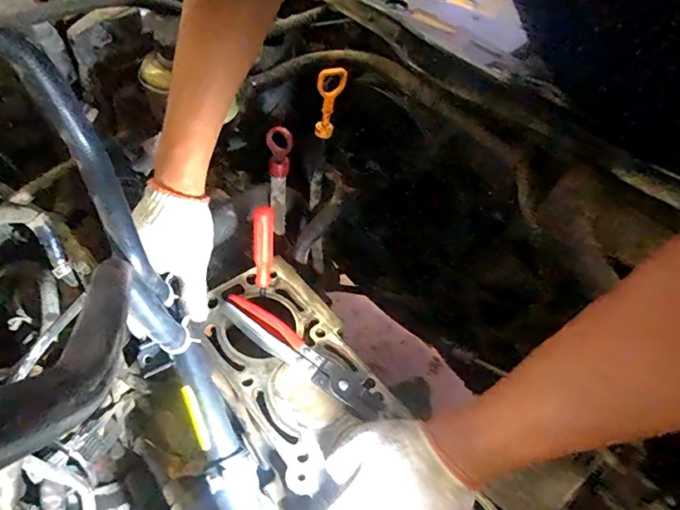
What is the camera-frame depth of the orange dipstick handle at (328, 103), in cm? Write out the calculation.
Edge pixels: (334, 67), (322, 139)
True size parallel to the image plane ≈ 8.1 cm
Apparent size = √((334 − 322)² + (139 − 67)²) = 73 px
Focal length ≈ 470 px
Depth = focal length × true size / apparent size = 470 × 8.1 / 73 = 52.2 cm
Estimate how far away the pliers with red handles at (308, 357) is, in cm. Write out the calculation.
Edge pixels: (226, 298), (383, 410)
True size parallel to the image plane ≈ 20.9 cm
Apparent size = √((383 − 226)² + (410 − 298)²) = 193 px
Depth = focal length × true size / apparent size = 470 × 20.9 / 193 = 50.9 cm
